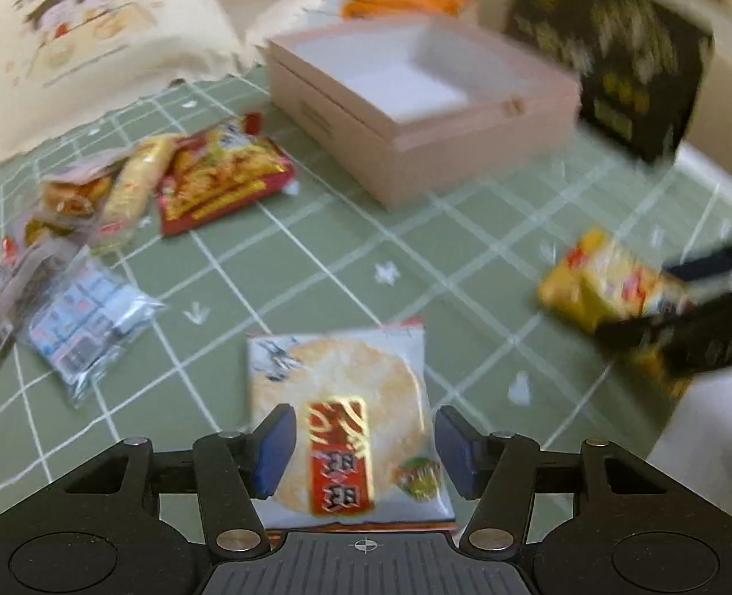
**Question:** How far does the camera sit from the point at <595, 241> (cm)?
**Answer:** Estimated at 24.6 centimeters.

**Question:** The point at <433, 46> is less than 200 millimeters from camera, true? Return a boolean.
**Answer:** False

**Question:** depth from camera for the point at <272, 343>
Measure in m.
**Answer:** I'd say 0.198 meters.

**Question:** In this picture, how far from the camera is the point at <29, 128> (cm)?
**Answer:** That's 35.1 centimeters.

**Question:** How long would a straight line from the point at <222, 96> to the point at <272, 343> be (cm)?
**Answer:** roughly 31.0 centimeters

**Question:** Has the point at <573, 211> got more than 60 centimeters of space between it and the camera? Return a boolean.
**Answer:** False

